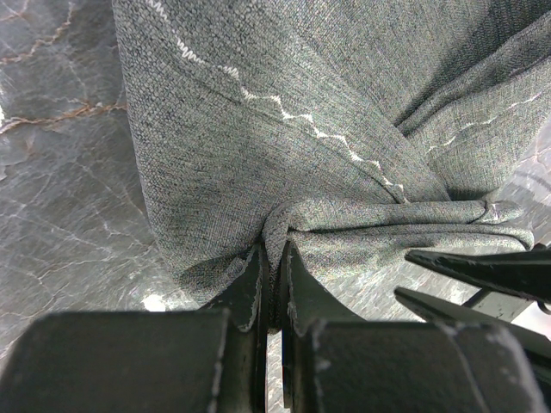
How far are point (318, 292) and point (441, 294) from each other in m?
0.252

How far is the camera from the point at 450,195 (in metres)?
0.204

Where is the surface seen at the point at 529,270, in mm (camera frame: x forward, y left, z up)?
(111, -82, -21)

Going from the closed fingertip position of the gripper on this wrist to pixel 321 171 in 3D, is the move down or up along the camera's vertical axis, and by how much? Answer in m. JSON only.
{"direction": "up", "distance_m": 0.035}

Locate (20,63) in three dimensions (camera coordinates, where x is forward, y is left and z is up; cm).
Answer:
(9.0, 7.0, 3.9)

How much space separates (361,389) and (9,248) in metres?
0.123

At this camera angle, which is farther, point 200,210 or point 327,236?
point 327,236

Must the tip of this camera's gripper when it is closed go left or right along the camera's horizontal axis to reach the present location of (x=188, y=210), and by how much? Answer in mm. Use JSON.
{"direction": "left", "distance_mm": 33}

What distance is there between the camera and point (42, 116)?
9.7 cm

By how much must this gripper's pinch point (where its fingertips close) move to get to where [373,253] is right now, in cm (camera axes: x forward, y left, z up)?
(1.5, -4.7, -0.4)

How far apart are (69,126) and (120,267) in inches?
2.20

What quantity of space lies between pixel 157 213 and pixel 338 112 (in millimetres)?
83

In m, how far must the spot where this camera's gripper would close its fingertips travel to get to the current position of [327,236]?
0.024

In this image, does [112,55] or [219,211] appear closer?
[112,55]

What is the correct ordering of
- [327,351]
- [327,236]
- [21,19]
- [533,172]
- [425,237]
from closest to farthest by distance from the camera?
[327,351] → [21,19] → [327,236] → [425,237] → [533,172]

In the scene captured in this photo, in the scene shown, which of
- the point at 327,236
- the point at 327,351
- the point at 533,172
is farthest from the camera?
the point at 533,172

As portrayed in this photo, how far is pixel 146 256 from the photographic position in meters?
0.134

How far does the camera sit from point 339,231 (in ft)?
0.517

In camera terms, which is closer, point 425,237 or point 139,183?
point 139,183

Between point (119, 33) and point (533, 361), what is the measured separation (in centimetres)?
16.8

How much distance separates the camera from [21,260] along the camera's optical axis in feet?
0.365

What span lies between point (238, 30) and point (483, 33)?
13.4cm

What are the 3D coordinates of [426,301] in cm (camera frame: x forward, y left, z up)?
(14.9, -6.5, -4.2)

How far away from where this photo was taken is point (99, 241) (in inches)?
4.79

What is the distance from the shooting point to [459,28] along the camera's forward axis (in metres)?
0.161

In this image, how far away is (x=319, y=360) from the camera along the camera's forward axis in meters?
0.032

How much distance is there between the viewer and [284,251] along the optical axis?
131 mm
